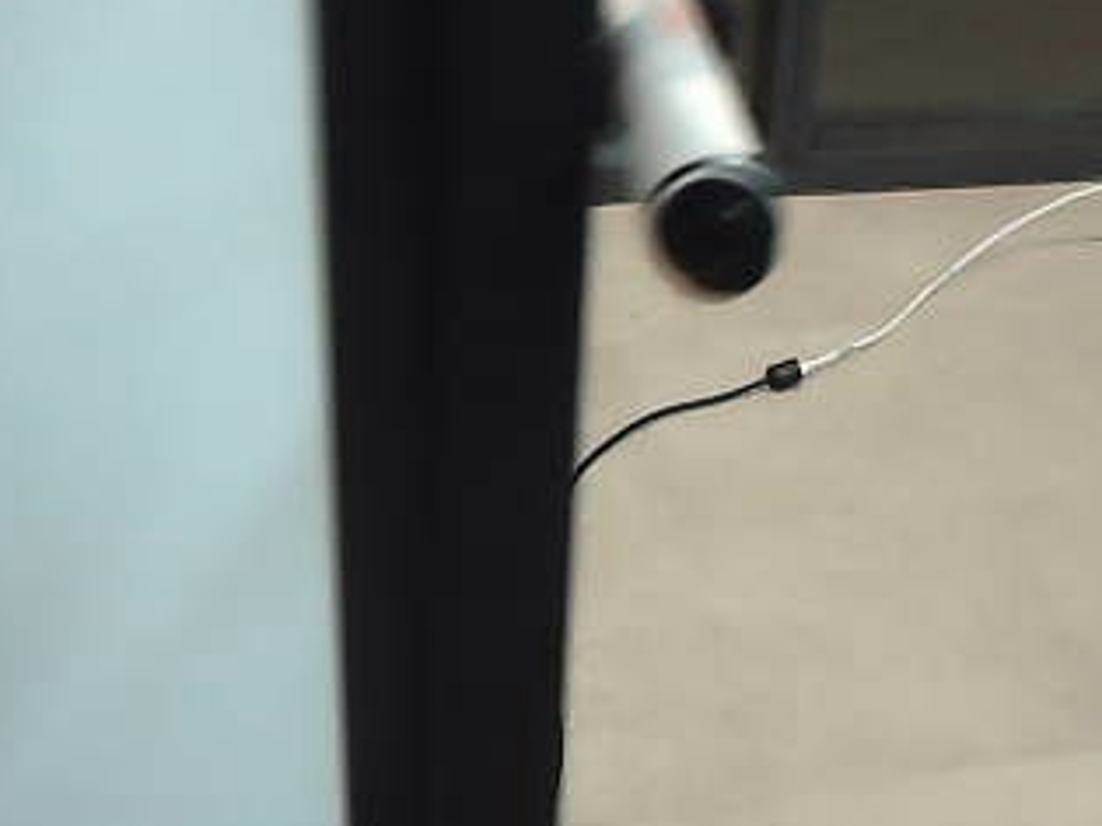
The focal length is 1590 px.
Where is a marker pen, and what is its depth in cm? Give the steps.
Location: (676, 124)
Opposite edges: (616, 103), (722, 57)
Span in pixels = √((722 − 616)² + (103 − 57)²) = 116 px
True span ≈ 1.5 cm
Depth = focal length × true span ÷ span in pixels = 1590 × 1.5 ÷ 116 = 20.6 cm
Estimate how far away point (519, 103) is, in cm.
20.5
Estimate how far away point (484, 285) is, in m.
0.220
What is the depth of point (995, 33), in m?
2.002
